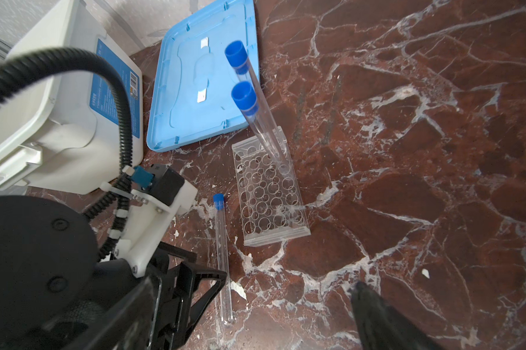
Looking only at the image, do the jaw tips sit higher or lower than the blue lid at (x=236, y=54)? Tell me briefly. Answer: In the image, the jaw tips appear lower than the blue lid at (x=236, y=54).
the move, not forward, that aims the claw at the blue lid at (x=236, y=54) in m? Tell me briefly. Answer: The move is 0.008 meters to the left and 0.098 meters up.
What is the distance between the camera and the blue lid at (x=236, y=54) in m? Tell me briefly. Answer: Close to 0.152 meters.
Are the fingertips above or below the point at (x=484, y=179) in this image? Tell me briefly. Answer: In the image, the fingertips are below the point at (x=484, y=179).
